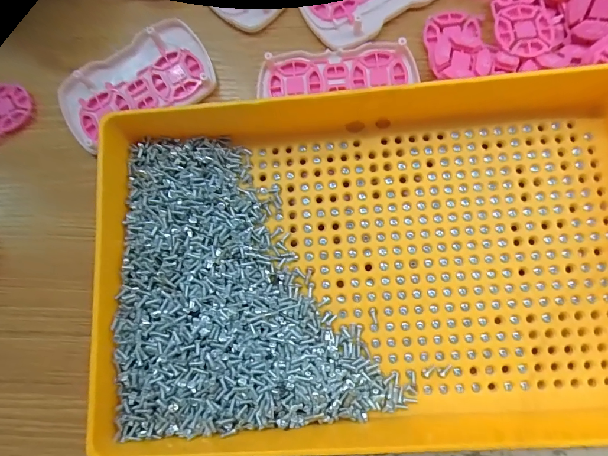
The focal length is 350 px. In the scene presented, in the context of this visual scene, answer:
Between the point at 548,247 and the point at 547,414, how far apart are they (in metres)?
0.07

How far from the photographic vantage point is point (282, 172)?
0.594 ft

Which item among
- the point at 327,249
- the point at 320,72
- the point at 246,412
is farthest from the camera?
the point at 320,72

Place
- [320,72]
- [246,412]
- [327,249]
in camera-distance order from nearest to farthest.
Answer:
[246,412] < [327,249] < [320,72]

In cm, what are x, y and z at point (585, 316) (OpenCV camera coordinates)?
(12.7, 4.0, 15.9)

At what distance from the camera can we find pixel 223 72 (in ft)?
0.69

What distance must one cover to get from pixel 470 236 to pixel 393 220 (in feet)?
0.12

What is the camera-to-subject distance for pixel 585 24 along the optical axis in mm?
184

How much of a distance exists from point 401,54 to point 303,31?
5.8 cm

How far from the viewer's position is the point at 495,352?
0.16m

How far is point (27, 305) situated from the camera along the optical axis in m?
0.19

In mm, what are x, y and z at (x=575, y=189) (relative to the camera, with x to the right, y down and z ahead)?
(130, -19, 169)

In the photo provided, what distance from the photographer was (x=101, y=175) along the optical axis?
159 millimetres

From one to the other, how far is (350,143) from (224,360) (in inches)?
4.72

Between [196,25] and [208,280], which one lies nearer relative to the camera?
[208,280]

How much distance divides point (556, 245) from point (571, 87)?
0.244ft

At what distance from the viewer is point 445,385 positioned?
0.522 ft

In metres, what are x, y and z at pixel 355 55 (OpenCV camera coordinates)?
(0.029, -0.097, 0.198)

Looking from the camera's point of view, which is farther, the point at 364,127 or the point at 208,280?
the point at 364,127

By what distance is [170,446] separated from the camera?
0.480 feet

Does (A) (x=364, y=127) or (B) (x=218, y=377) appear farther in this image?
(A) (x=364, y=127)

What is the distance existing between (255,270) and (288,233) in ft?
0.08

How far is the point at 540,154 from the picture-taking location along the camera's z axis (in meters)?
0.17
